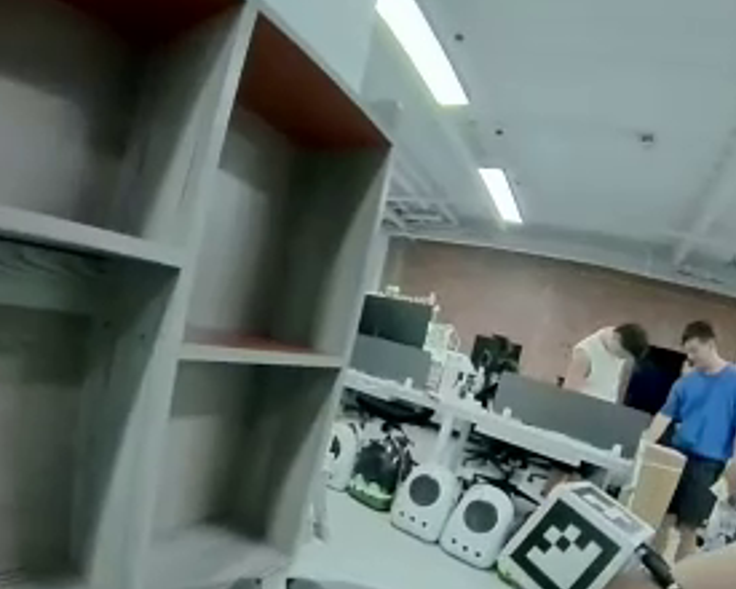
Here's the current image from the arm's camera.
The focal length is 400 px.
**Question:** Say the depth of pixel (81, 542). Reply in plain English.
**Answer:** 27.6 centimeters, roughly.

**Question:** Which is closer to where the photo was taken from, pixel (242, 402) or pixel (14, 62)? Reply in plain English.
**Answer:** pixel (14, 62)

**Question:** Out of pixel (426, 306) and pixel (493, 183), which is closer in? Reply in plain English.
**Answer:** Pixel (426, 306).

**Question:** Can you tell if pixel (421, 277) is more than 1000 centimeters away from the camera?
**Answer:** No

